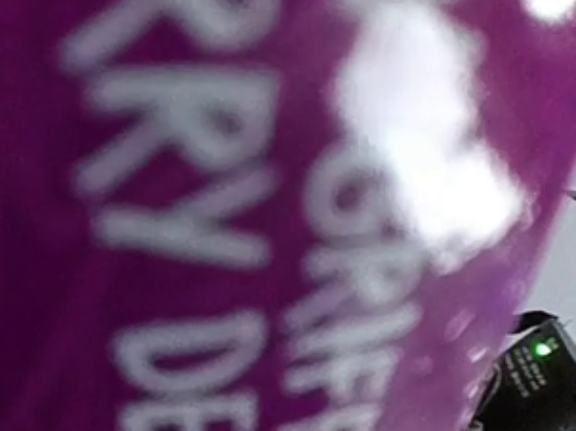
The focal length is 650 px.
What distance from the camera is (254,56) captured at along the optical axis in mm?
38

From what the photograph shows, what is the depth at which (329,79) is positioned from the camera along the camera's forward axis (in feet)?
0.131

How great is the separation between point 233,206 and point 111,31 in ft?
0.044

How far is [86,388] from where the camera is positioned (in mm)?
45

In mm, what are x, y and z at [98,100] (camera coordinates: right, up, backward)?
(-11, 7, -37)

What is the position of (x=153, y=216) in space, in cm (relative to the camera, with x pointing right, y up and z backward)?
(-0.9, 0.0, -4.1)

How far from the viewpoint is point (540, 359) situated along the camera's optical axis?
0.938ft

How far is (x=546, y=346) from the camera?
0.944ft

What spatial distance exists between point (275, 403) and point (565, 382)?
270 mm

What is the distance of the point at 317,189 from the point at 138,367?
0.018 meters

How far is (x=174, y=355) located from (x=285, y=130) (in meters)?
0.018

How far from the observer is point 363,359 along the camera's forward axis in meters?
0.050

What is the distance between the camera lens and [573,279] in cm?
68.3

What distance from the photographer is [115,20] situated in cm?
3.6

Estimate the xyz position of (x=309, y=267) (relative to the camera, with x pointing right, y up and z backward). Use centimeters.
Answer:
(0.2, -0.4, -4.5)

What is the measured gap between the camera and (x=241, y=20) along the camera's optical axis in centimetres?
3.7
